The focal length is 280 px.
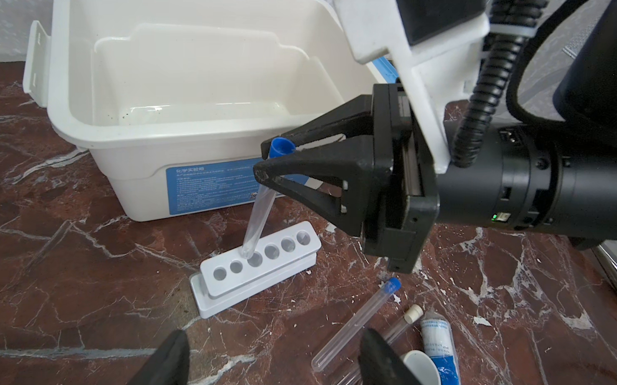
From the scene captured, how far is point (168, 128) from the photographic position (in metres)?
0.200

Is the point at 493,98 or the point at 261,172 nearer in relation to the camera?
the point at 493,98

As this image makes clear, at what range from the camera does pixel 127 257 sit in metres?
0.299

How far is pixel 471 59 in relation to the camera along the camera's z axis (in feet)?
0.420

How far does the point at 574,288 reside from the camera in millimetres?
545

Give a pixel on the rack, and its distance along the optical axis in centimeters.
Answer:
(257,268), 30.3 centimeters

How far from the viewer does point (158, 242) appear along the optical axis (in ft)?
1.050

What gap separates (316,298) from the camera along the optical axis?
1.183 ft

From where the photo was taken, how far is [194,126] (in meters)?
0.210

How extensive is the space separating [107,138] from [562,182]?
10.22 inches

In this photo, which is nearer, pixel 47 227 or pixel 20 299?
pixel 20 299

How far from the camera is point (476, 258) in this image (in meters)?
0.498

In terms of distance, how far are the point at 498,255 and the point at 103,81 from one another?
0.642 metres

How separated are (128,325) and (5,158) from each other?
251 mm

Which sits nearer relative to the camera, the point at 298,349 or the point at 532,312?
the point at 298,349

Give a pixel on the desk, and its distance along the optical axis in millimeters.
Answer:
(6, 197), 279 millimeters

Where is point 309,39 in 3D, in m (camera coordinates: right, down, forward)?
(-0.002, -0.222, 0.433)

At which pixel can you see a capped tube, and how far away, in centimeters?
(257, 205), 23.0 centimeters

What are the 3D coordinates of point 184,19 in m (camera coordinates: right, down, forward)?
(-0.162, -0.211, 0.344)

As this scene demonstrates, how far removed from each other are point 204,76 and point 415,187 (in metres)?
0.383
